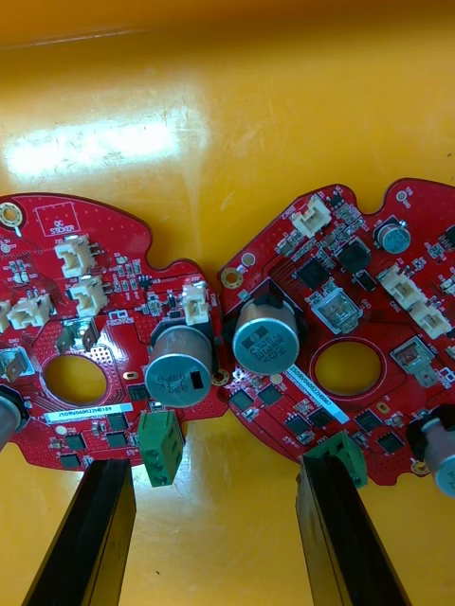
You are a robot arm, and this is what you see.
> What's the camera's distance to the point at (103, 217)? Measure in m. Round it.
approx. 0.09m
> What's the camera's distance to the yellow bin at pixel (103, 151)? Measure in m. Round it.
approx. 0.10m
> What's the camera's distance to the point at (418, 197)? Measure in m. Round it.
approx. 0.09m
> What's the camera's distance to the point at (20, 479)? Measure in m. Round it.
approx. 0.13m
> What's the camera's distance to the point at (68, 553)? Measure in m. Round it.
approx. 0.07m
